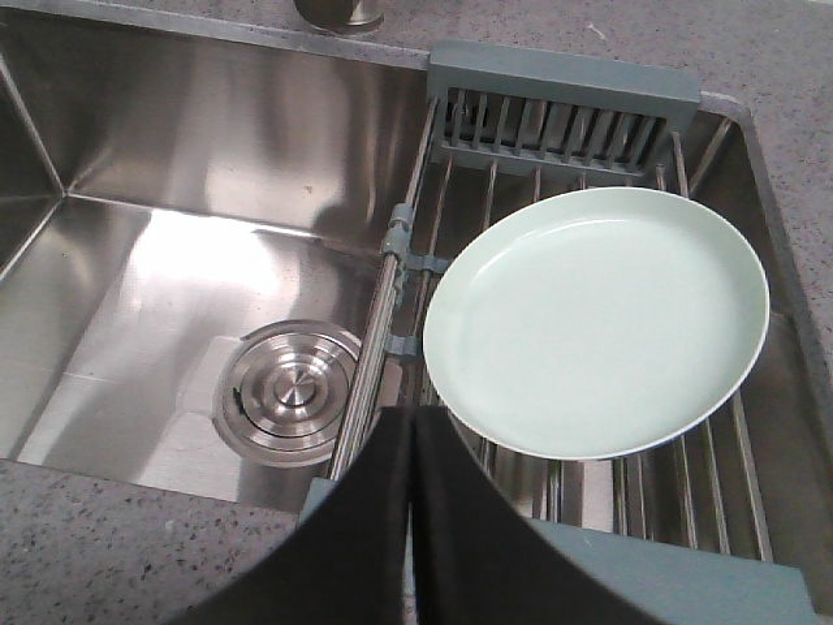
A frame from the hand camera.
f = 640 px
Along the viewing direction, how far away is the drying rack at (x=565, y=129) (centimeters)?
49.8 centimeters
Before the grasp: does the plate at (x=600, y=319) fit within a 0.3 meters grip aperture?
yes
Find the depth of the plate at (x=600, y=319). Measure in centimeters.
37.4 centimeters
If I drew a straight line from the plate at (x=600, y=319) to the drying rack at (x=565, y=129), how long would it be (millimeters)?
188 millimeters
